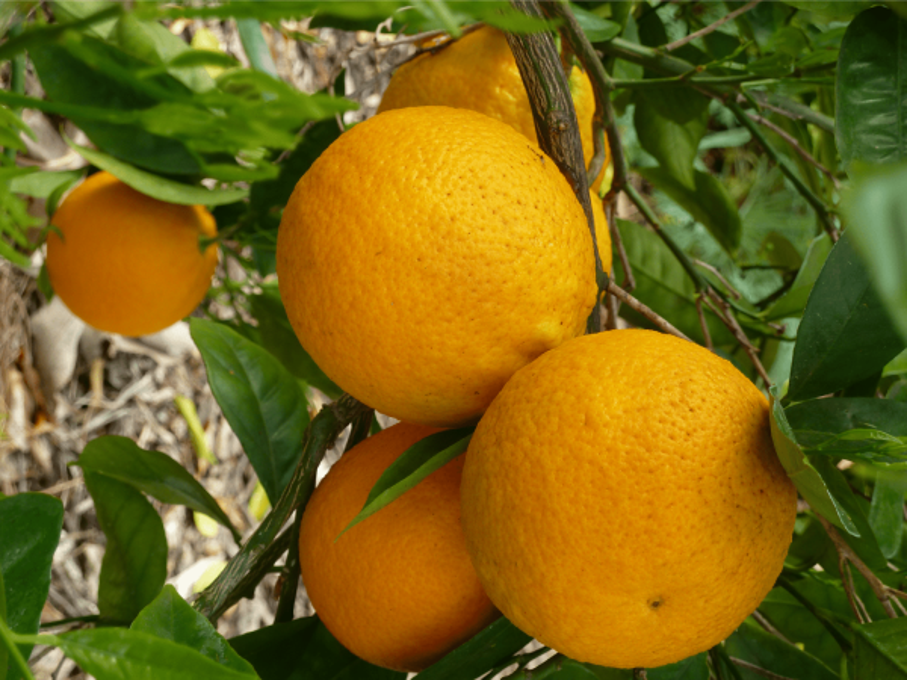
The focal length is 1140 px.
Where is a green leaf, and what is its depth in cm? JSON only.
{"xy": [256, 401], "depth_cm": 34.8}
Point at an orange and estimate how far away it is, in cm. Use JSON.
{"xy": [628, 500], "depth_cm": 23.5}
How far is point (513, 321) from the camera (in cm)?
25.2
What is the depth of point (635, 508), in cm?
23.5
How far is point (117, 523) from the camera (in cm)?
35.5
